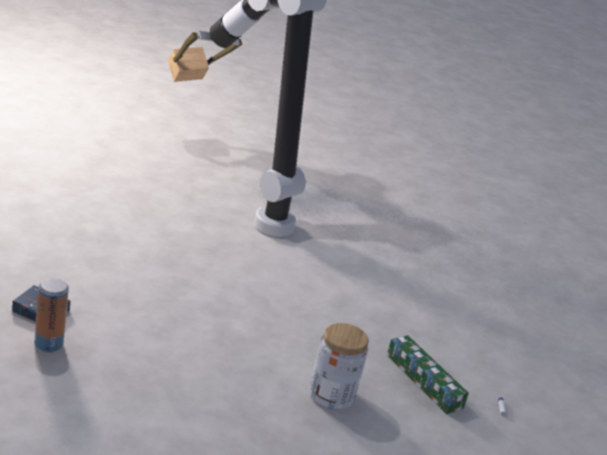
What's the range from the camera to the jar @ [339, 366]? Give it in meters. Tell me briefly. The jar @ [339, 366] sits about 1.93m away.
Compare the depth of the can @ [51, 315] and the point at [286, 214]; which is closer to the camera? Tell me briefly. Closer: the can @ [51, 315]
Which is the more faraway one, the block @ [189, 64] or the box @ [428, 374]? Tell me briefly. Probably the block.
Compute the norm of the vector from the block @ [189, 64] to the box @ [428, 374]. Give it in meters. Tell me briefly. I'd say 1.00m.
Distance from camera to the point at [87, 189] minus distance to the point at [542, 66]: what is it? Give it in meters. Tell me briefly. Estimated -1.37m.
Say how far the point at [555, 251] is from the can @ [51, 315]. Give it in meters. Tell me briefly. roughly 1.32m
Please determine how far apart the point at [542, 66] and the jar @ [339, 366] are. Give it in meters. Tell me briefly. Approximately 2.26m.
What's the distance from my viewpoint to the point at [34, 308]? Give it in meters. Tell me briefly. Somewhere near 2.04m.
